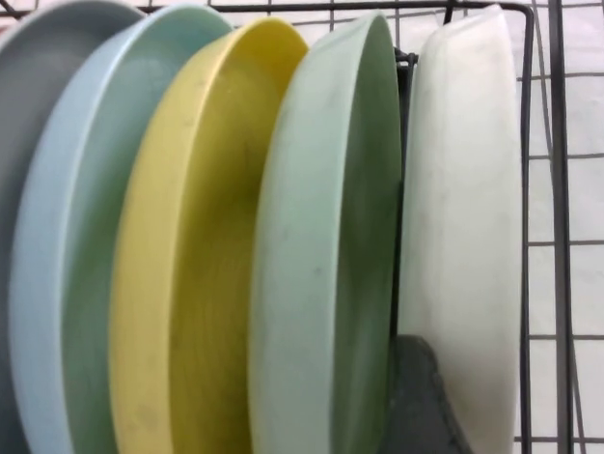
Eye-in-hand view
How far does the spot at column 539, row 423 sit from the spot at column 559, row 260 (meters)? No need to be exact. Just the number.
0.09
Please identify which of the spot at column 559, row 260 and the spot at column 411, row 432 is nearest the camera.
spot at column 411, row 432
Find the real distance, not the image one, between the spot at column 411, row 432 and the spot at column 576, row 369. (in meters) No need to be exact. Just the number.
0.25
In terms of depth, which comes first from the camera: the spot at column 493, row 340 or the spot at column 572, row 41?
spot at column 493, row 340
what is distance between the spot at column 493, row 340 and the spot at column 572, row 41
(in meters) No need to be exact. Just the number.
0.32
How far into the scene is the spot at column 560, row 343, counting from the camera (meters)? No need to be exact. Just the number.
0.30
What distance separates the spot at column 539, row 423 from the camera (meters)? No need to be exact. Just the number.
0.29
